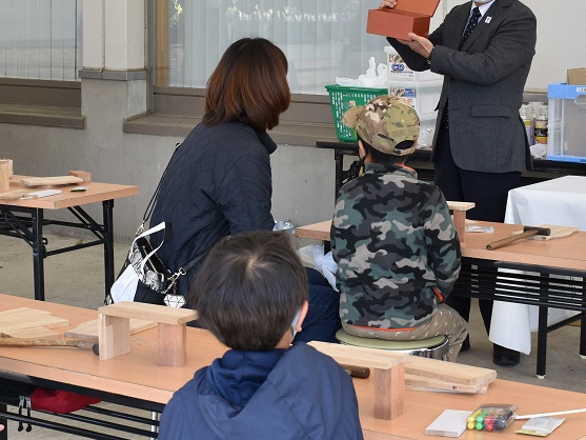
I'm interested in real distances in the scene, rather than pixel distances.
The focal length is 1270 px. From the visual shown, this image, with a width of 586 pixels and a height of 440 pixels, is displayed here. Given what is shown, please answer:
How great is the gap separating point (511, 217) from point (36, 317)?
2.31 meters

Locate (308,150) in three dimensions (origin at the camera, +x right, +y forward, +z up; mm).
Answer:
(88, 7014, 388)

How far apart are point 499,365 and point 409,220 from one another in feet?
5.35

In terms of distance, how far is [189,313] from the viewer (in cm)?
272

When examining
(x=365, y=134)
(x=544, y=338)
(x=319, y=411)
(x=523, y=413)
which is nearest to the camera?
(x=319, y=411)

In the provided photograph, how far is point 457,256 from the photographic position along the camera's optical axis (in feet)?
12.0

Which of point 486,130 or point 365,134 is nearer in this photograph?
point 365,134

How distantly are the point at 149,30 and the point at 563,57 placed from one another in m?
2.79

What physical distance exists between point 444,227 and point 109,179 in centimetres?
451

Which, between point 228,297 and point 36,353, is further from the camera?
point 36,353

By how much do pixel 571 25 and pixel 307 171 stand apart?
5.66 ft

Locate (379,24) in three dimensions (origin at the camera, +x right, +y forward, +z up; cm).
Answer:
(34, 502, 78)

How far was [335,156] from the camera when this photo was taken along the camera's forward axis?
643 centimetres

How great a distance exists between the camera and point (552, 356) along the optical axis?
523 centimetres

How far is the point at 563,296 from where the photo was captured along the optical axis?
421 centimetres

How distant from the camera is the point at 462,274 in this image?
4.32m

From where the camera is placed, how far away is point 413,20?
4.97 metres

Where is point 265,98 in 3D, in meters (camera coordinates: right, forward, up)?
(-0.08, 3.69, 0.35)

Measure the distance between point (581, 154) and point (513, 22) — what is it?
0.90 meters

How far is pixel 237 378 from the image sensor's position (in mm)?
2037

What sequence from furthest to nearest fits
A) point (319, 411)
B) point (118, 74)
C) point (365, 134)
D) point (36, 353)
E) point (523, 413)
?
point (118, 74) > point (365, 134) > point (36, 353) > point (523, 413) > point (319, 411)

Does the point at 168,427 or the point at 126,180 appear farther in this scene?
the point at 126,180

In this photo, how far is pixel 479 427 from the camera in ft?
7.60
